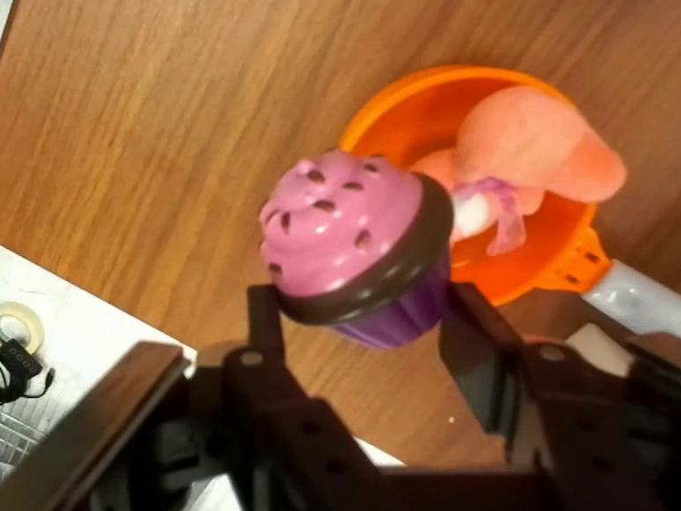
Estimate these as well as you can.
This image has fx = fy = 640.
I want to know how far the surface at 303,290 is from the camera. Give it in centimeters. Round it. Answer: 16 cm
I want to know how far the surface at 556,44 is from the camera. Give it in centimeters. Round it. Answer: 23 cm
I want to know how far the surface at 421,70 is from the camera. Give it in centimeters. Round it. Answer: 22 cm
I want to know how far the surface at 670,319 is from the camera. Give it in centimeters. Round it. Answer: 25 cm
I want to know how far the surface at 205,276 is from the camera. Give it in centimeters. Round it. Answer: 27 cm
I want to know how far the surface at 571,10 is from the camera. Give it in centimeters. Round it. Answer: 22 cm
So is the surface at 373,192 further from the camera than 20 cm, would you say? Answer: Nope
